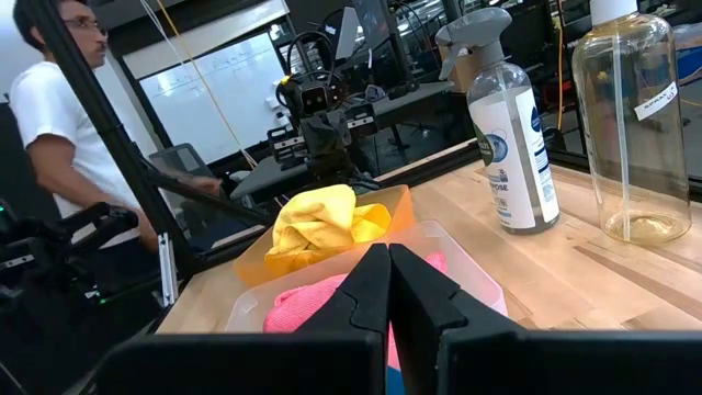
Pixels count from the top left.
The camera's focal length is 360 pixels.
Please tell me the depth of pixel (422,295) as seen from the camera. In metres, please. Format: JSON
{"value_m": 0.072}
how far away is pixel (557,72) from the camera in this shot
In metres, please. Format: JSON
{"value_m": 2.387}
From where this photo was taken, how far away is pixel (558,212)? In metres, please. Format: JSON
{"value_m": 0.448}
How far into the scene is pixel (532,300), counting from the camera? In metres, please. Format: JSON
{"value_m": 0.345}
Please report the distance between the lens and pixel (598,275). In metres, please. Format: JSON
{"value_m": 0.342}
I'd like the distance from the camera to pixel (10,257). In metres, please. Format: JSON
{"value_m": 0.651}
